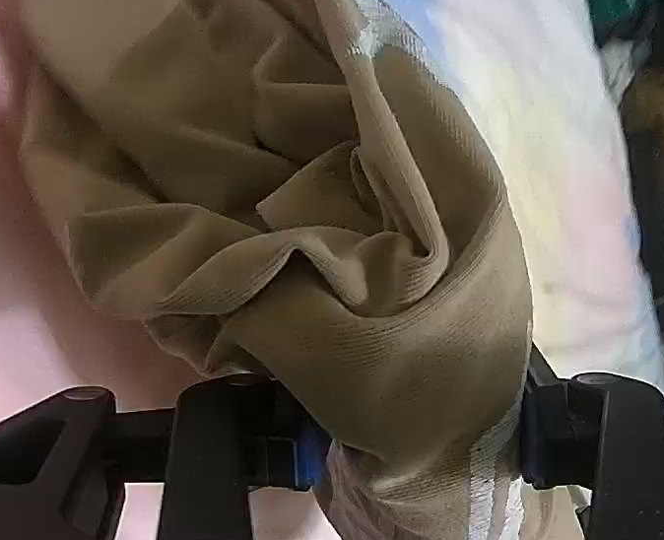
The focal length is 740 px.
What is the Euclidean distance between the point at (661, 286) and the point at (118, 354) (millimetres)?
1500 mm
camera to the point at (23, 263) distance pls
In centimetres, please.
21.5 cm
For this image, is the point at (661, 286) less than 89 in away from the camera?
yes
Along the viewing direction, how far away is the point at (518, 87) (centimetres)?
61.1 cm
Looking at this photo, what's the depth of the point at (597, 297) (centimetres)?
86.3 cm
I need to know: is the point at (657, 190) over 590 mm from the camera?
yes
